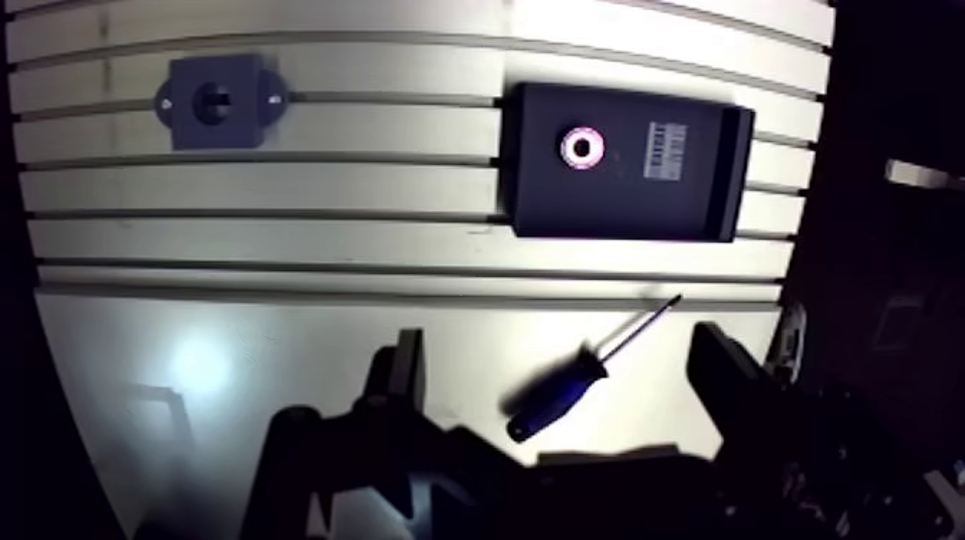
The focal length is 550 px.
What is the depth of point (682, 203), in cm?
47.1
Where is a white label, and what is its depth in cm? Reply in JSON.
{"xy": [669, 148], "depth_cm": 44.8}
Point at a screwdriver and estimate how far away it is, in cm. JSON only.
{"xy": [592, 366], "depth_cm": 50.6}
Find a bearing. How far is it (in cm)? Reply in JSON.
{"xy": [582, 148], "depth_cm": 44.2}
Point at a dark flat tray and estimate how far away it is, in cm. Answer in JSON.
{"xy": [633, 201], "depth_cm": 46.7}
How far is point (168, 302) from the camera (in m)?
0.465
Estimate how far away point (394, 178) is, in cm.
45.1
